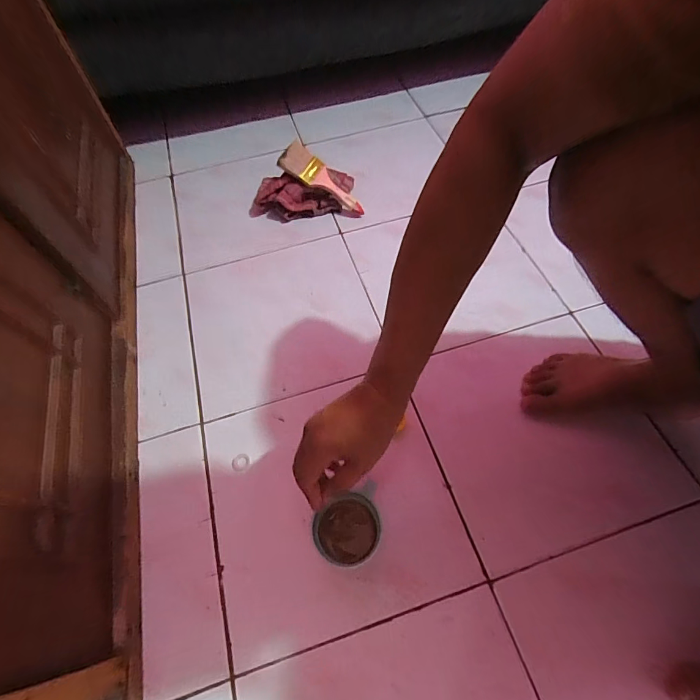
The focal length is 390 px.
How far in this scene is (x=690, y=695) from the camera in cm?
38.0

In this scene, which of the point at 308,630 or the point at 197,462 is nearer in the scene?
the point at 308,630

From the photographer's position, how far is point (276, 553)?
18.75 inches

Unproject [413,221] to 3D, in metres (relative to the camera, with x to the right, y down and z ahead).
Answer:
(0.057, -0.113, 0.342)

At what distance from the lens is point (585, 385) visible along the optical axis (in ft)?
1.739

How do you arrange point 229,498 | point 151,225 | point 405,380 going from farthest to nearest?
point 151,225 → point 229,498 → point 405,380

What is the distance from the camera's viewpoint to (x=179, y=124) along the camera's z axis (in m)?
0.966

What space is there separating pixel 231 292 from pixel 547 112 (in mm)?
548

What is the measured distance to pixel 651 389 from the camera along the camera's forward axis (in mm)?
499

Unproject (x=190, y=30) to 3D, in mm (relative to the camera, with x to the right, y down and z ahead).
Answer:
(-348, -699, 846)

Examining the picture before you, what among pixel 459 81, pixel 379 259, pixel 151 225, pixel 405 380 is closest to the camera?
pixel 405 380

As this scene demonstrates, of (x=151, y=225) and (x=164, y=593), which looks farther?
(x=151, y=225)

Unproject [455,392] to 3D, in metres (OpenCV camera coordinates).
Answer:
(0.156, 0.063, 0.572)

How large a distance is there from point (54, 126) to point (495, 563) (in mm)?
914

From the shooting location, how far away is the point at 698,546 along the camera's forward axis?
45.7 cm

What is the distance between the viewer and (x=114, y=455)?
496 mm

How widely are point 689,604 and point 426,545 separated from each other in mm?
292

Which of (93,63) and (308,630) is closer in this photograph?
(308,630)

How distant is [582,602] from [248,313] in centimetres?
59.2

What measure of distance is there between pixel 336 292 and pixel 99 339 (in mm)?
365

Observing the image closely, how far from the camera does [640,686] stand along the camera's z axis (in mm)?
401

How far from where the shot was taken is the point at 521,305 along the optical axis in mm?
647

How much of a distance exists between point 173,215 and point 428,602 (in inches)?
31.44
